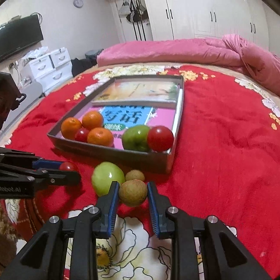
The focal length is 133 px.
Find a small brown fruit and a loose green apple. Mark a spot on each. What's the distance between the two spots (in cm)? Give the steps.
Small brown fruit: pixel (133, 193), depth: about 10.5 cm
Loose green apple: pixel (108, 178), depth: about 14.2 cm
Difference in the image plane: about 2.9 cm
Depth difference = 14.2 - 10.5 = 3.7 cm
Distance = sqrt(difference in the image plane^2 + depth difference^2) = sqrt(2.9^2 + 3.7^2) = 4.7 cm
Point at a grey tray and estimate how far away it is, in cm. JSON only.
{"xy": [118, 156], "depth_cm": 16.4}
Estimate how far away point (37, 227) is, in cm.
13.3
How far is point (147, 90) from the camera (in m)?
0.31
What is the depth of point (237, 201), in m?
0.11
